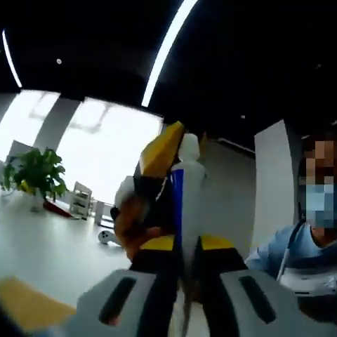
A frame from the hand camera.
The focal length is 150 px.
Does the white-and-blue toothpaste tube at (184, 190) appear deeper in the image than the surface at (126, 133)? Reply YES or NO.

NO

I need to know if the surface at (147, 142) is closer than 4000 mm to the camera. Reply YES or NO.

YES

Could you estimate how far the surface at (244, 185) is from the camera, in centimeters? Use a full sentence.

In camera coordinates, the surface at (244, 185) has a depth of 279.4 cm.

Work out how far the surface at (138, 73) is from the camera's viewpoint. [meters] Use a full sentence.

The surface at (138, 73) lies at roughly 2.131 m from the camera.

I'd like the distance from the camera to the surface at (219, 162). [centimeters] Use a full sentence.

The distance between the lens and the surface at (219, 162) is 278.9 cm.

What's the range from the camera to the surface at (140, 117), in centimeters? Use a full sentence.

Along the camera's viewing axis, the surface at (140, 117) is 273.3 cm out.

